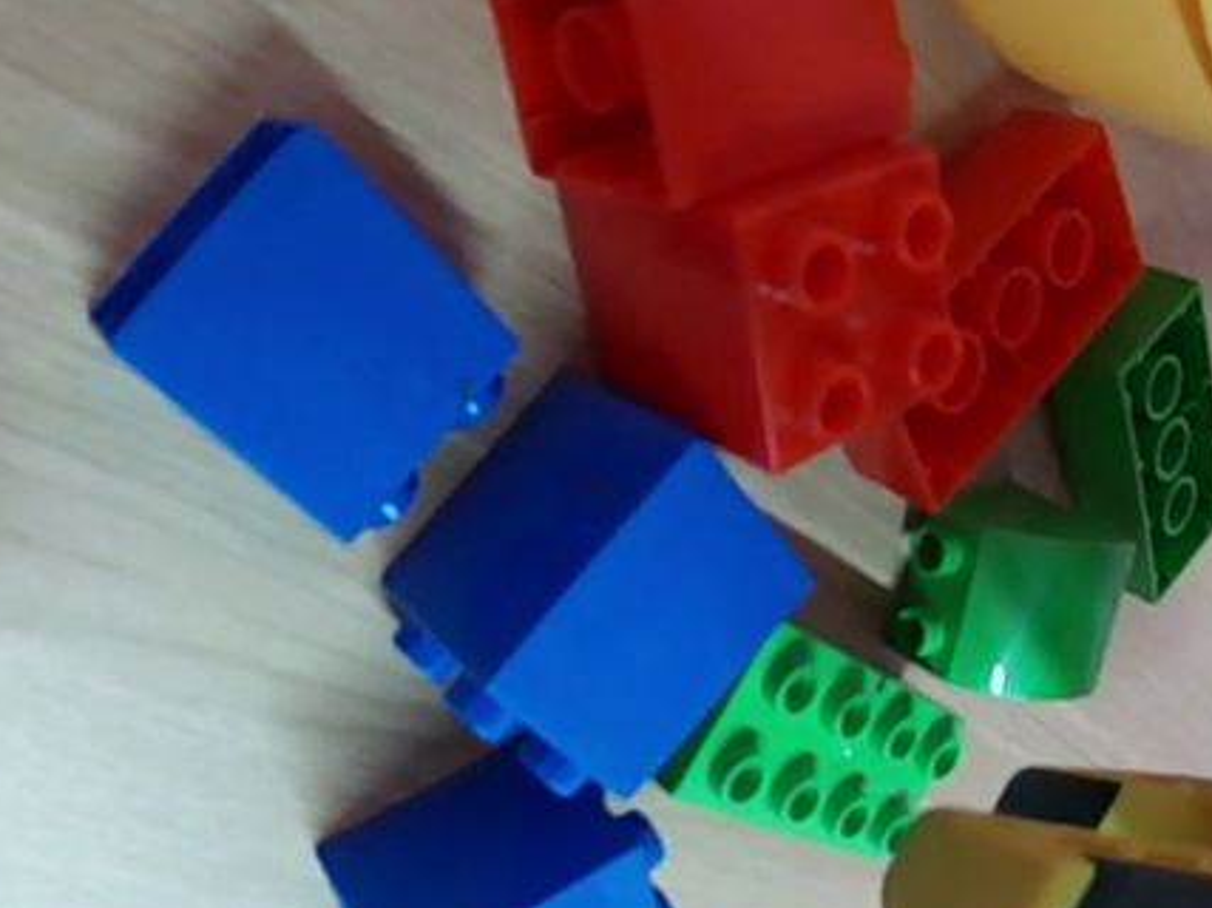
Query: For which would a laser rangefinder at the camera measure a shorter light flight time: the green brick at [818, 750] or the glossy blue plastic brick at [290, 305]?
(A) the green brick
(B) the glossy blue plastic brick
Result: (B) the glossy blue plastic brick
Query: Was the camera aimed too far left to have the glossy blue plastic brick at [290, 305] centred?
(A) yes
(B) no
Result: (B) no
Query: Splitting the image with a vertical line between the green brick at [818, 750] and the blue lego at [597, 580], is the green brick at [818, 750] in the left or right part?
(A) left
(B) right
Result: (B) right
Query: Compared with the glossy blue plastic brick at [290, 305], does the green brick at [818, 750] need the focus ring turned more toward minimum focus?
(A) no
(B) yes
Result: (A) no
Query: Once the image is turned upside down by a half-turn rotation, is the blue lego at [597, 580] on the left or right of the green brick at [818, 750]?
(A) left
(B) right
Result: (B) right
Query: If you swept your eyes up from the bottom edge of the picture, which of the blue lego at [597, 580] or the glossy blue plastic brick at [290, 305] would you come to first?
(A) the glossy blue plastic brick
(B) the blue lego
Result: (B) the blue lego
